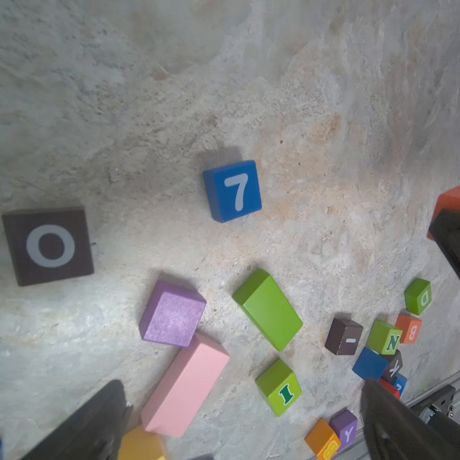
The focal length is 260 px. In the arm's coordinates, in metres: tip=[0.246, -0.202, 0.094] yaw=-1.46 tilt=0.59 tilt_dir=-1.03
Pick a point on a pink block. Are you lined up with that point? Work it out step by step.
Pink block: at (172, 406)
Spot straight below the gripper: (185, 309)
Offset right in the image ≈ -0.011 m
Offset up in the image ≈ -0.060 m
Image right, in the arm's axes = (cos(yaw), sin(yaw)) = (cos(-1.46), sin(-1.46)) = (0.111, -0.994)
Image up, in the arm's axes = (-sin(yaw), cos(yaw)) = (0.994, 0.111)
Move = offset right × image right + offset up × image up = -0.011 × (0.111, -0.994) + (-0.060) × (0.994, 0.111) = (-0.061, 0.004) m
New position = tip + move = (0.246, -0.202) + (-0.061, 0.004) = (0.185, -0.198) m
Length of the move = √((-0.061)² + 0.004²) = 0.061 m
Lined up (within 0.02 m)? 0.061 ≥ 0.02, so no
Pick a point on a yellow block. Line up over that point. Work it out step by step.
Yellow block: at (142, 446)
Spot straight below the gripper: (185, 309)
Offset right in the image ≈ -0.031 m
Offset up in the image ≈ -0.076 m
Image right, in the arm's axes = (cos(yaw), sin(yaw)) = (cos(-1.46), sin(-1.46)) = (0.111, -0.994)
Image up, in the arm's axes = (-sin(yaw), cos(yaw)) = (0.994, 0.111)
Move = offset right × image right + offset up × image up = -0.031 × (0.111, -0.994) + (-0.076) × (0.994, 0.111) = (-0.079, 0.022) m
New position = tip + move = (0.246, -0.202) + (-0.079, 0.022) = (0.167, -0.180) m
Length of the move = √((-0.079)² + 0.022²) = 0.082 m
Lined up before moving (within 0.02 m)? 0.082 ≥ 0.02, so no
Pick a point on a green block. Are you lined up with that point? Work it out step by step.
Green block: at (259, 296)
Spot straight below the gripper: (185, 309)
Offset right in the image ≈ 0.052 m
Offset up in the image ≈ -0.004 m
Image right, in the arm's axes = (cos(yaw), sin(yaw)) = (cos(-1.46), sin(-1.46)) = (0.111, -0.994)
Image up, in the arm's axes = (-sin(yaw), cos(yaw)) = (0.994, 0.111)
Move = offset right × image right + offset up × image up = 0.052 × (0.111, -0.994) + (-0.004) × (0.994, 0.111) = (0.002, -0.052) m
New position = tip + move = (0.246, -0.202) + (0.002, -0.052) = (0.248, -0.254) m
Length of the move = √(0.002² + (-0.052)²) = 0.052 m
Lined up (within 0.02 m)? 0.052 ≥ 0.02, so no
